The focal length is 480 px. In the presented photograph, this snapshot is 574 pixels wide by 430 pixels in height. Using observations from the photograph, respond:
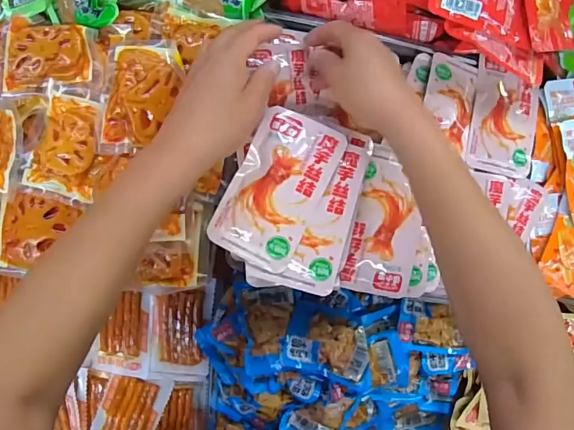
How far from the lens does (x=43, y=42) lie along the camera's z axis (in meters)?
0.37

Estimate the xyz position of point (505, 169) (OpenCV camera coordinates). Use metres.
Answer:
(0.222, -0.047, 0.453)

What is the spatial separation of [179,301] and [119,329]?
0.08 metres

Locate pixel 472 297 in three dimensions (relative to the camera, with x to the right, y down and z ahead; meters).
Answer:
(0.132, 0.060, 0.323)

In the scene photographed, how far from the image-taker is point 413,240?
0.43m

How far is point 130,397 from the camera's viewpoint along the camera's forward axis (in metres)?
0.50

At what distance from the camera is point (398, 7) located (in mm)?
421

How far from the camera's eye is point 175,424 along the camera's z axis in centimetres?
53.1

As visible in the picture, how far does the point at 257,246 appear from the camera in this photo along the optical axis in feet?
1.30

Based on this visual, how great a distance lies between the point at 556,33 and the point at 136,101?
40.9 centimetres

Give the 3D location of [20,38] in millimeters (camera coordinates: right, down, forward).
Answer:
(-240, -154, 361)

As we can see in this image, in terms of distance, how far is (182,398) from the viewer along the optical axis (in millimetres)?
531

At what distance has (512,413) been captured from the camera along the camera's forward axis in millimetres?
289

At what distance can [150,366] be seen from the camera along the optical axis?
0.51 metres
